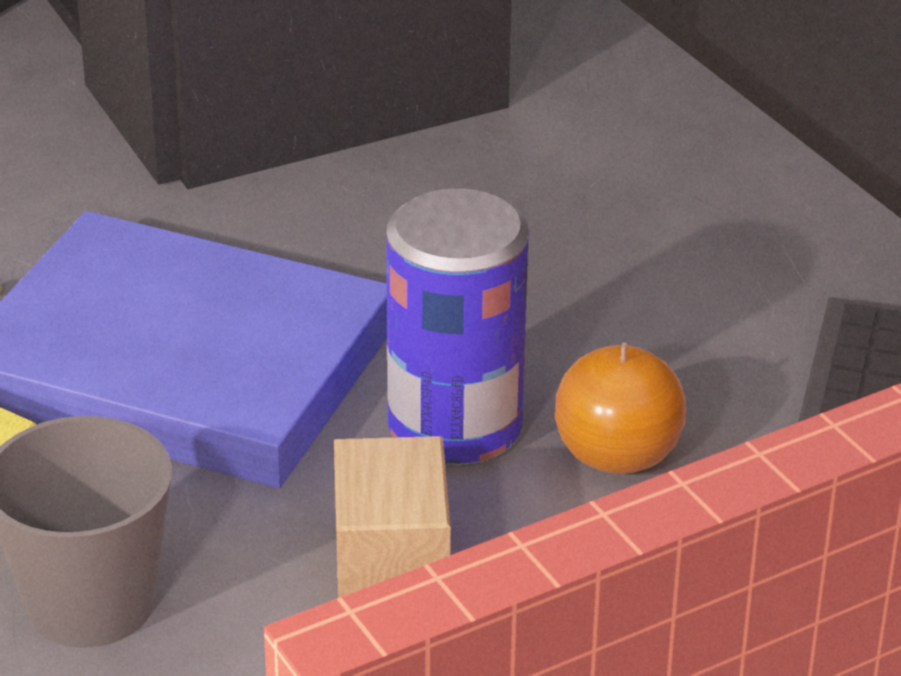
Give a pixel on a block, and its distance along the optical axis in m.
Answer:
(389, 508), 1.112 m

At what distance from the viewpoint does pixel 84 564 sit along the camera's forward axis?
42.35 inches

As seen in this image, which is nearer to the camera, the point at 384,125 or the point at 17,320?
the point at 17,320

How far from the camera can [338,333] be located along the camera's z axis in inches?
49.59

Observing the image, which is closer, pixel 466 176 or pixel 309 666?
pixel 309 666

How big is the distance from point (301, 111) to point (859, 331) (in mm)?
344

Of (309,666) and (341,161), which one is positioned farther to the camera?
(341,161)

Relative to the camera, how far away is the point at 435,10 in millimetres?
1422

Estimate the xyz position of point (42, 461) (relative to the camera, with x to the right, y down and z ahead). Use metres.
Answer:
(-0.182, 0.055, 1.127)

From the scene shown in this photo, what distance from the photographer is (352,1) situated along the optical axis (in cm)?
139.3

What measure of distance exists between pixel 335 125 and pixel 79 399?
284 mm

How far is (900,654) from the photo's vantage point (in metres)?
0.616

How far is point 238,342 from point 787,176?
0.356 meters

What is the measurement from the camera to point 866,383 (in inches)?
49.10

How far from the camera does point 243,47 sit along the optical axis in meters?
1.377

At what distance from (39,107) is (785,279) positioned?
0.452 metres

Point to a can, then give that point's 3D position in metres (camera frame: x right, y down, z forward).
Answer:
(457, 322), at (0.003, -0.007, 1.163)

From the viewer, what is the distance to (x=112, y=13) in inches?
55.27

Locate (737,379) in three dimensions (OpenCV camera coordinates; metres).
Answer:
(0.145, 0.021, 1.277)
